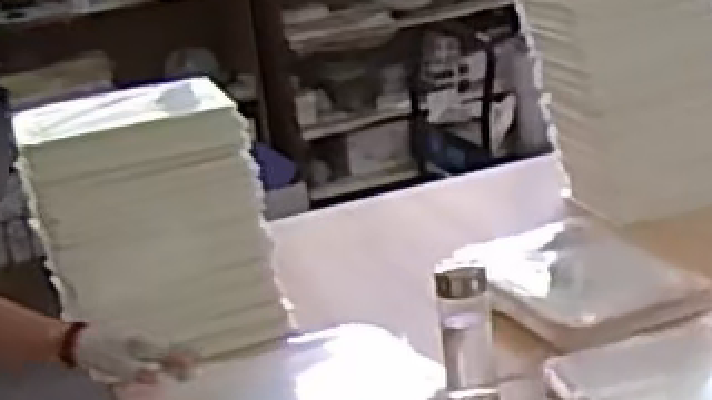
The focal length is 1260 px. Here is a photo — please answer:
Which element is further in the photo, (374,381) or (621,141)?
(621,141)

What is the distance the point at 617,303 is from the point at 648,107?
46.5 cm

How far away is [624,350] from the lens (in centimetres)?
154.8

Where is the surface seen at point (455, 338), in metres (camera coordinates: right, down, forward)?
(0.118, 0.166, 1.505)

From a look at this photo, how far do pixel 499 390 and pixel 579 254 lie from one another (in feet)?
1.093

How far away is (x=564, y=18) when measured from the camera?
1.973 m

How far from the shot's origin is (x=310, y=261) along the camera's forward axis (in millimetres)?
1935

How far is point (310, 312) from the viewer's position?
1.924 meters

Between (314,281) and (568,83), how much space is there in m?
0.509

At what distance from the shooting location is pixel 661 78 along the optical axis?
1979mm

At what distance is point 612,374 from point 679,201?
0.586 m

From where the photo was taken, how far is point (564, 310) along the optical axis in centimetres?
164.2

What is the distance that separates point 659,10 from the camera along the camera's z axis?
1.952 meters

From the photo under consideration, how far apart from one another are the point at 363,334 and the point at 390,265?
0.353 meters

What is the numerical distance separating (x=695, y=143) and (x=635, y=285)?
0.414 m

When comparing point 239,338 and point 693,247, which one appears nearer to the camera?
point 239,338

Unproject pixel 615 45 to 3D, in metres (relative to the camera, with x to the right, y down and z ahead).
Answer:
(0.403, -0.241, 1.964)

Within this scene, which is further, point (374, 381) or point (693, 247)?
point (693, 247)

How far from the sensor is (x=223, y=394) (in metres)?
1.661

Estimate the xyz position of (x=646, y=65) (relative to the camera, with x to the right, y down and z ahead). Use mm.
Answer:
(453, -210, 1969)

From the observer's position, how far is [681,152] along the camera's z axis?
199.8cm
